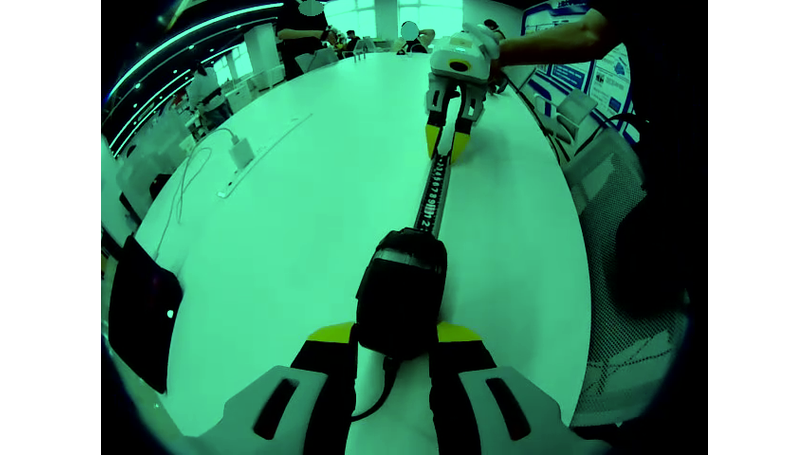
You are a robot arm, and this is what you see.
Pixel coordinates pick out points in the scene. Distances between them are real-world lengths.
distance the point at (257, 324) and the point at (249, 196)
The distance is about 8.2 inches.

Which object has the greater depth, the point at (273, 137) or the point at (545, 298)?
Probably the point at (273, 137).

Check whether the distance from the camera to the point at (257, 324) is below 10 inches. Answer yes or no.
Yes

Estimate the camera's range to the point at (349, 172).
The point at (349, 172) sits about 10.8 inches away.

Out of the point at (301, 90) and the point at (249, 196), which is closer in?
It looks like the point at (249, 196) is nearer.

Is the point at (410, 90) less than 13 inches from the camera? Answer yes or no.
No

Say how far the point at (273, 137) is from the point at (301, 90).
Close to 17.6 inches.

